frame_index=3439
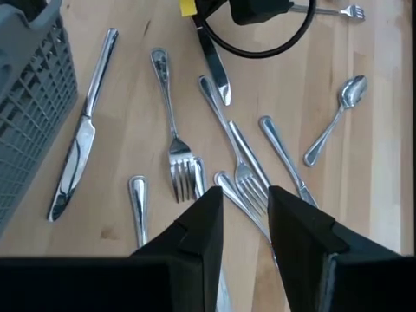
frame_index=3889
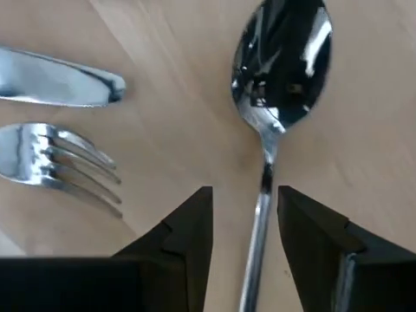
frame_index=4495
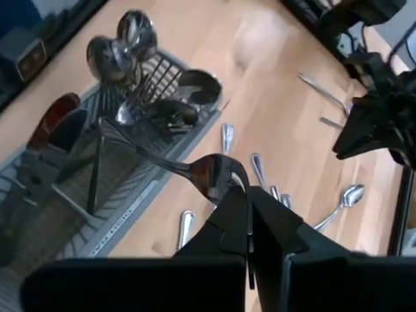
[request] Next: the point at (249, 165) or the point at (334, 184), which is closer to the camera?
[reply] The point at (249, 165)
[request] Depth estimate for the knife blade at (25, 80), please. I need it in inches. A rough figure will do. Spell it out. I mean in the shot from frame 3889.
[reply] Four inches
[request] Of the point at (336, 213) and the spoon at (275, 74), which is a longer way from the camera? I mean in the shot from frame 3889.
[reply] The spoon at (275, 74)
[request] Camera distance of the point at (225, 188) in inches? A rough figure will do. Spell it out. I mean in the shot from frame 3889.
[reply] Five inches
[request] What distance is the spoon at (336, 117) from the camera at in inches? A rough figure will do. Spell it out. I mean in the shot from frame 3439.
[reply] Seventeen inches
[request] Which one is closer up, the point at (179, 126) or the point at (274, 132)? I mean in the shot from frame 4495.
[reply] The point at (179, 126)
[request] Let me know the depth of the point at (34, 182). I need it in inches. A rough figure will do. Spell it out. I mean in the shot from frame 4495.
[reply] Nine inches
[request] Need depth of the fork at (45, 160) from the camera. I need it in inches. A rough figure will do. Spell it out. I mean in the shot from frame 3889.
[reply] Five inches
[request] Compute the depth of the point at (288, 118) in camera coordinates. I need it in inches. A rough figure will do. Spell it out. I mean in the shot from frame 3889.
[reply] Four inches
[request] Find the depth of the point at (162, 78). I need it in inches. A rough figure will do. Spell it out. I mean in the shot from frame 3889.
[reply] Four inches
